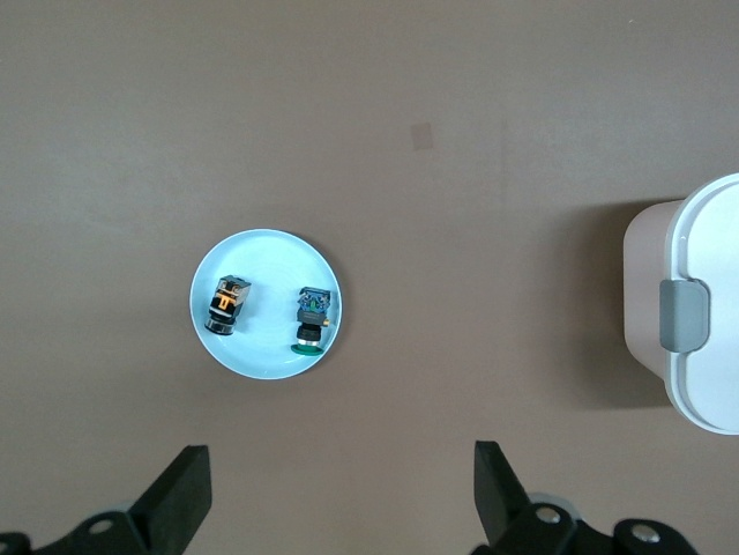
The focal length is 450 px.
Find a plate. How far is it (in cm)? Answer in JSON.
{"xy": [266, 245], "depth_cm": 54.4}
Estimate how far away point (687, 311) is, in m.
0.383
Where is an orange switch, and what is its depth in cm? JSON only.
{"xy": [225, 306], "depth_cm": 52.1}
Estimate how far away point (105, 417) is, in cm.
58.6
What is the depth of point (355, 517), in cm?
59.1
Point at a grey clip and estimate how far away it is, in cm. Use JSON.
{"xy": [684, 315], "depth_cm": 38.4}
